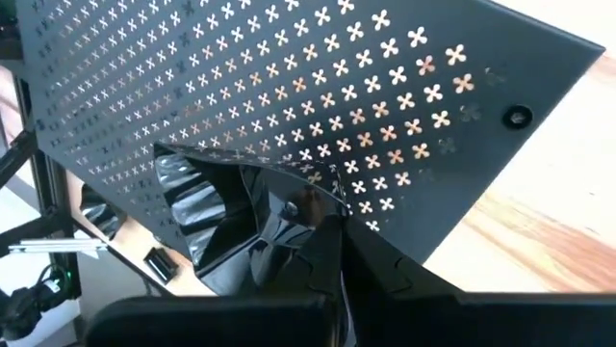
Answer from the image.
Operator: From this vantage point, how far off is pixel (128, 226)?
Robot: 567 mm
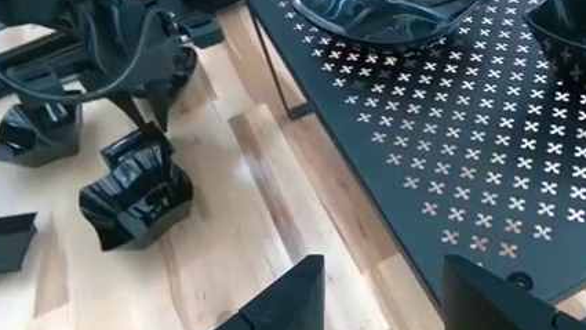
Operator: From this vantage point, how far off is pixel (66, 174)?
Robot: 495 mm
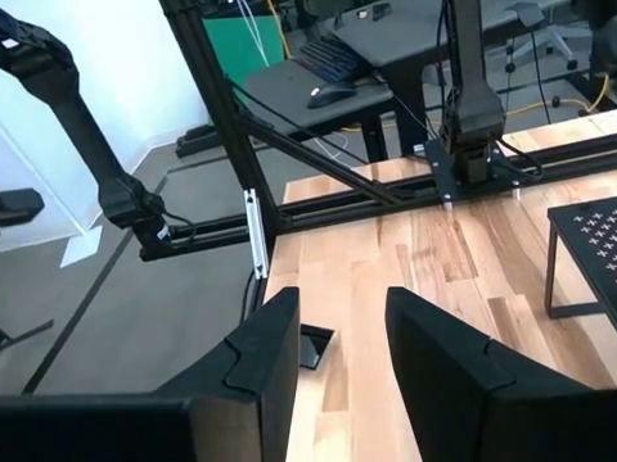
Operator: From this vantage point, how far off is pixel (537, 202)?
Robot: 640 mm
